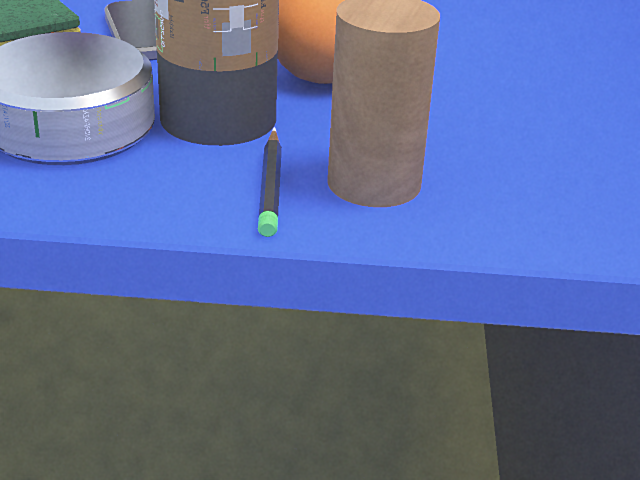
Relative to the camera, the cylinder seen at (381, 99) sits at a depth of 0.444 meters.
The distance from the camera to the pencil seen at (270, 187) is 0.470 meters.
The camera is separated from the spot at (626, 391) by 0.924 meters.
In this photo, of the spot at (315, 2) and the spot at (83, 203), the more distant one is the spot at (315, 2).
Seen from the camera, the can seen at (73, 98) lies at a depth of 0.476 meters.
